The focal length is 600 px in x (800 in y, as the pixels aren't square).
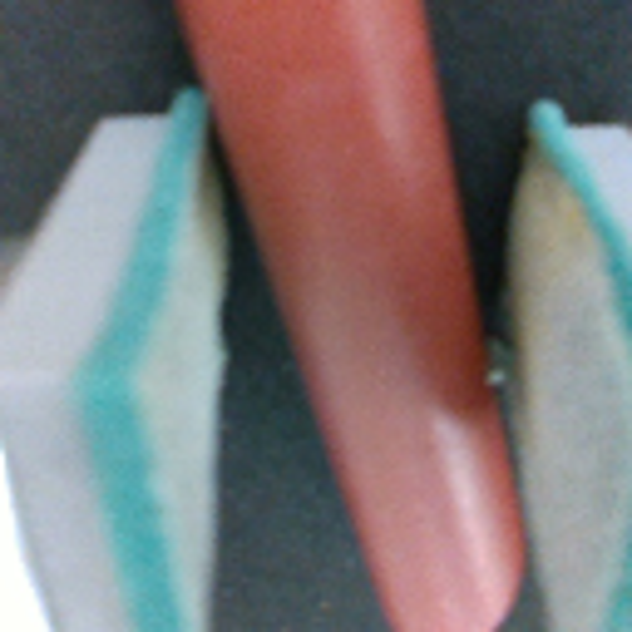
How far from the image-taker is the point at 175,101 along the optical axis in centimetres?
6.1

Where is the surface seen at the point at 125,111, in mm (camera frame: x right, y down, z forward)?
(-19, -16, 61)

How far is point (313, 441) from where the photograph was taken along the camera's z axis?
0.077 metres

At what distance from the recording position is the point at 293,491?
8.0 centimetres

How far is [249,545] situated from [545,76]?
5.7cm

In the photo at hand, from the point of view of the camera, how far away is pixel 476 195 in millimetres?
68

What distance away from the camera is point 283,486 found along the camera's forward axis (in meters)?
0.080

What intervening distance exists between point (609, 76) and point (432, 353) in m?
0.030

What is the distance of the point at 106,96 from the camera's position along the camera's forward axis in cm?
6.0

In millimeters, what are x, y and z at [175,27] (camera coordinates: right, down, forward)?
(-13, -21, 58)

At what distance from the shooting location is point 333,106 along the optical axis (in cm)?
4.7

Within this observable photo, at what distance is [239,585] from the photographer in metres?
0.086

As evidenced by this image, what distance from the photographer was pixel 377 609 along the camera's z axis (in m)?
0.089

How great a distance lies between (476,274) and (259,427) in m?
0.030

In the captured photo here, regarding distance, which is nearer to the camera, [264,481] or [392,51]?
[392,51]

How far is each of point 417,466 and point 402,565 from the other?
1.1cm

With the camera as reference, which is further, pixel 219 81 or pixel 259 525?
pixel 259 525

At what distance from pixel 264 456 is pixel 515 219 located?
0.123 ft

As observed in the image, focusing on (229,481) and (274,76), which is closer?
(274,76)

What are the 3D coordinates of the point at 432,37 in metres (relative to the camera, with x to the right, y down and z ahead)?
(0.012, -0.022, 0.062)
